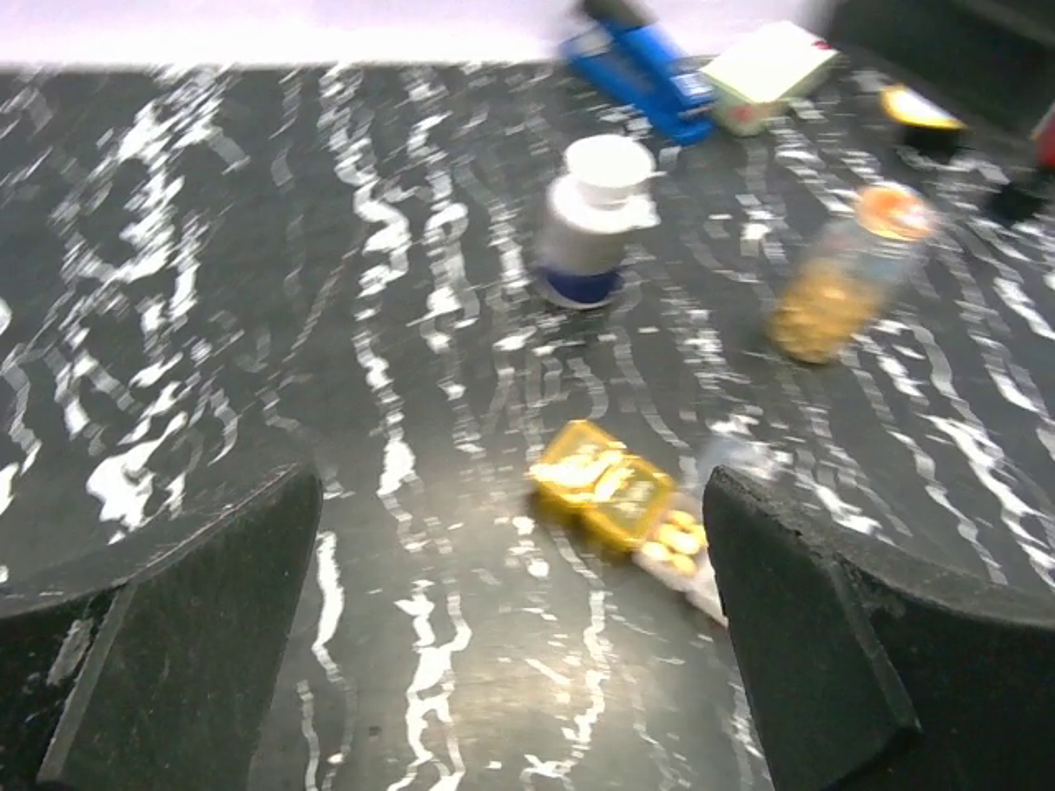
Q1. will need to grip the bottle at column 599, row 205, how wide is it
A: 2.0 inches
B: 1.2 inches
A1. A

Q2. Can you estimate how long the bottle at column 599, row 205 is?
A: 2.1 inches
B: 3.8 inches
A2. B

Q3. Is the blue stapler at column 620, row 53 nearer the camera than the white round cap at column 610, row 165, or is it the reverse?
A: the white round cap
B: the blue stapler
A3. A

